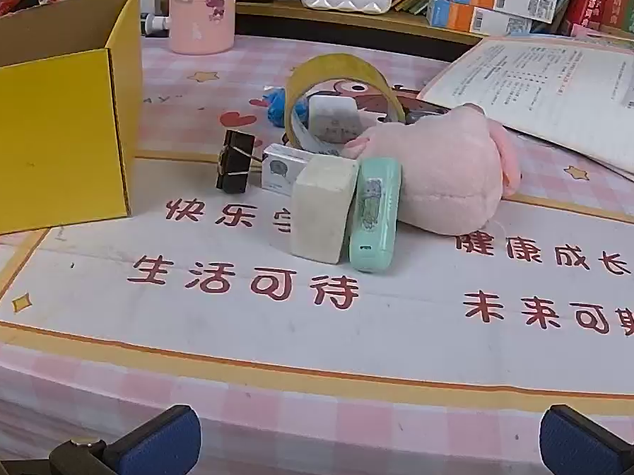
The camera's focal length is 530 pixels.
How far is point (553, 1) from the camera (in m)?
0.639
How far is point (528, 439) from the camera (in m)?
0.244
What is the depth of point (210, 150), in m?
0.410
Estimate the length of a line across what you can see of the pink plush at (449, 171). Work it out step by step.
Physical size ≈ 8.0 cm
Endpoints: (409, 125), (490, 218)
Size in the image = √((490 - 409)² + (218 - 125)²) = 123 px
